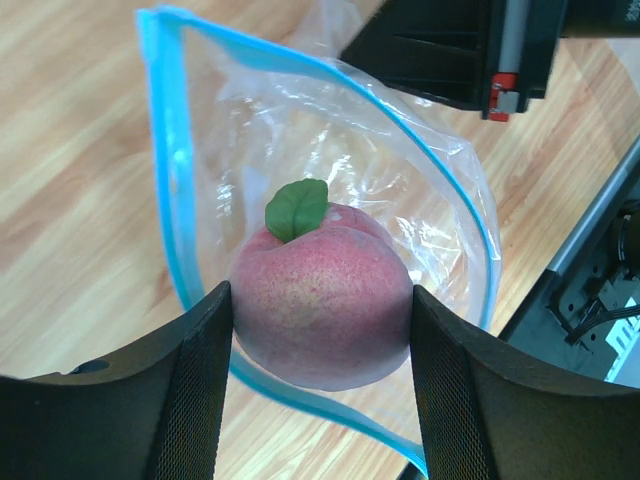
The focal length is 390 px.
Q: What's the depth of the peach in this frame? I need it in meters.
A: 0.119 m
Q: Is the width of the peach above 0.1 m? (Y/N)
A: N
